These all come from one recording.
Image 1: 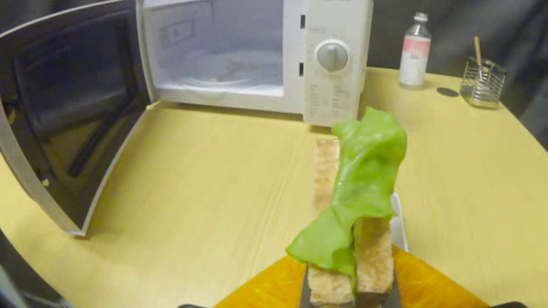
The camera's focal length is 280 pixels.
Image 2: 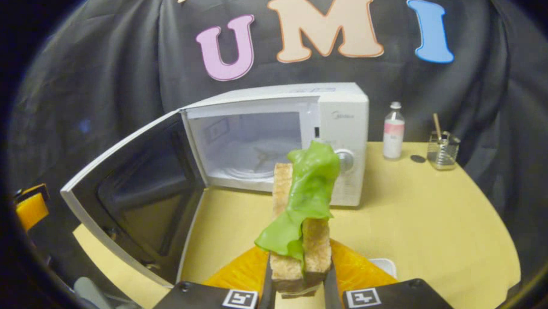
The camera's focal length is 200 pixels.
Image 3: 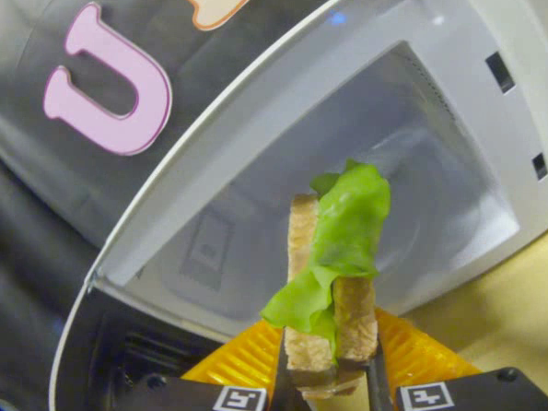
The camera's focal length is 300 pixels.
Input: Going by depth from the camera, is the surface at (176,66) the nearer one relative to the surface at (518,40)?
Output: nope
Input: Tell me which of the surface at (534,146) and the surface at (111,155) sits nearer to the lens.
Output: the surface at (534,146)
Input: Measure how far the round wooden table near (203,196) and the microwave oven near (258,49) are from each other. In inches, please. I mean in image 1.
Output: 10.6 inches
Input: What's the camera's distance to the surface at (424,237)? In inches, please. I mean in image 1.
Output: 9.5 inches
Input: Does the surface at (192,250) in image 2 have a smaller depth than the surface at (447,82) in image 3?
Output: nope
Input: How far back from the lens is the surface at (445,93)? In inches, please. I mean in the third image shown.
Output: 4.3 inches
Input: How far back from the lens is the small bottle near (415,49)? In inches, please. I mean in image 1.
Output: 19.0 inches
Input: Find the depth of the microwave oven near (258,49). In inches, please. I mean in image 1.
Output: 16.1 inches
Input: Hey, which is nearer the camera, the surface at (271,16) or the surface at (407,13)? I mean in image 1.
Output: the surface at (271,16)
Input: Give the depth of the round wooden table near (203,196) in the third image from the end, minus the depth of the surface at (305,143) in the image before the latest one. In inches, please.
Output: -2.3 inches
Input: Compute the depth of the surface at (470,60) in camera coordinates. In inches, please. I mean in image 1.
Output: 17.8 inches
